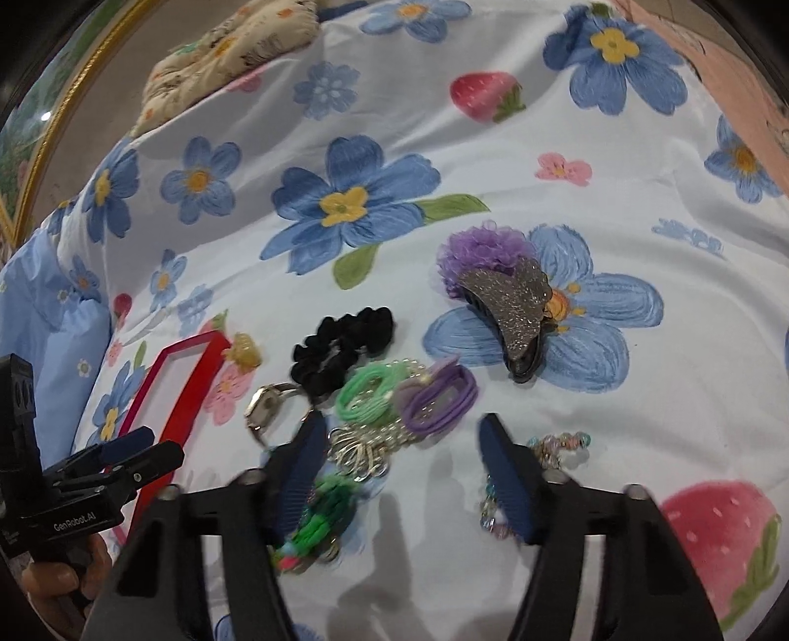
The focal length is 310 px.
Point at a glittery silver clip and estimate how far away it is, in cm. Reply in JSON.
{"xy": [513, 301], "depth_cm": 17.9}
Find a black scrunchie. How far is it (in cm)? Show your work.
Pixel: (330, 352)
Edge pixels: (297, 383), (385, 307)
Apparent span = √((385 − 297)² + (383 − 307)²) = 116 px
Actual span ≈ 8.9 cm
Distance from the camera = focal length × actual span / apparent span = 310 × 8.9 / 116 = 23.8 cm
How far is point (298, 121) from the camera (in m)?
0.382
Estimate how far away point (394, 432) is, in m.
0.175
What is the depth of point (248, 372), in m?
0.280
